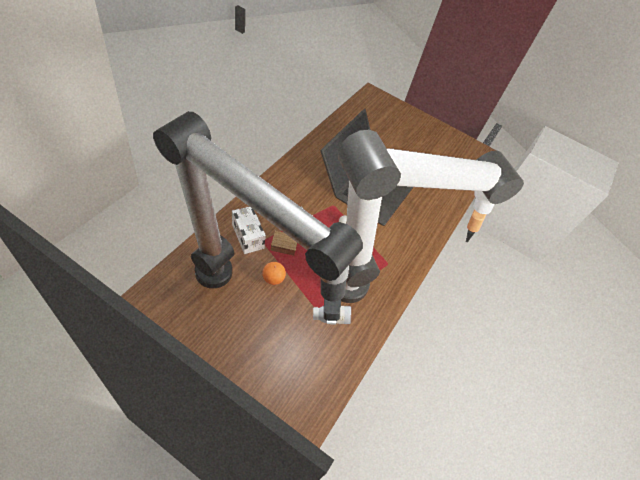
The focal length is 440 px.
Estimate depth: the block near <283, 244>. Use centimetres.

146 cm.

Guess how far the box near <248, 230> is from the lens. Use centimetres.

142 cm.

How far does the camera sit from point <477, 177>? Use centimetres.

116 cm.

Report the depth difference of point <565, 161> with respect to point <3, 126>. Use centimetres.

64 cm.

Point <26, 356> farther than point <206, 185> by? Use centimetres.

87 cm.

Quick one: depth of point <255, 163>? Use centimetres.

289 cm.

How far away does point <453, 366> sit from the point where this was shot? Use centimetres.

227 cm.

